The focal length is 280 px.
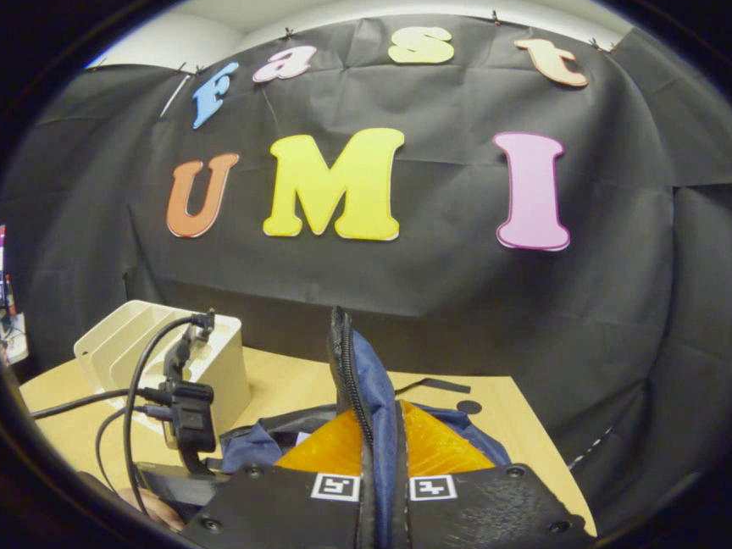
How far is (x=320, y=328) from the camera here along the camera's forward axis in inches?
26.25

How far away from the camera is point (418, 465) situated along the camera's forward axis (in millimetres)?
70

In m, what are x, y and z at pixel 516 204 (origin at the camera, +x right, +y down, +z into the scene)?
(0.305, -0.173, 0.501)

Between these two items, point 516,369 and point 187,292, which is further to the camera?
point 187,292

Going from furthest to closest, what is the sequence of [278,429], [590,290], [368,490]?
1. [590,290]
2. [278,429]
3. [368,490]

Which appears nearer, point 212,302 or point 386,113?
point 386,113

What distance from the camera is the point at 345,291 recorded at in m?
0.638

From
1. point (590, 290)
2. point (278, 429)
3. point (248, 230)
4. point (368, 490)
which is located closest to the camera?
point (368, 490)

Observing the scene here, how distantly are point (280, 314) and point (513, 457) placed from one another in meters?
0.641

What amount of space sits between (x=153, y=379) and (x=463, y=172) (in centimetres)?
73.3

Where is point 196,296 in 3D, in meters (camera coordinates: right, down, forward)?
(-0.544, 0.061, 0.768)

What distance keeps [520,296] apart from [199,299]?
894 mm

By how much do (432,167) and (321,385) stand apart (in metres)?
0.610

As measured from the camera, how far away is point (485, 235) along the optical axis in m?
0.535

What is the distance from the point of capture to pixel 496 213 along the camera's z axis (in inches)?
20.57

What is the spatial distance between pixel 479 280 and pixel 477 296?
0.038 meters

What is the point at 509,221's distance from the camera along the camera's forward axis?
0.509 meters

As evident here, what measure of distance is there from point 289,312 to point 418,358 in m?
0.348

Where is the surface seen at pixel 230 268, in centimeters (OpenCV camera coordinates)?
(-38.3, -2.7, 72.7)

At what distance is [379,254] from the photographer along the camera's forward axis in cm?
61.6

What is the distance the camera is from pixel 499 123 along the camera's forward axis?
1.705 ft

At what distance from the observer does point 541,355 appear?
1.782ft

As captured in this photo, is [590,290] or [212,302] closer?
[590,290]
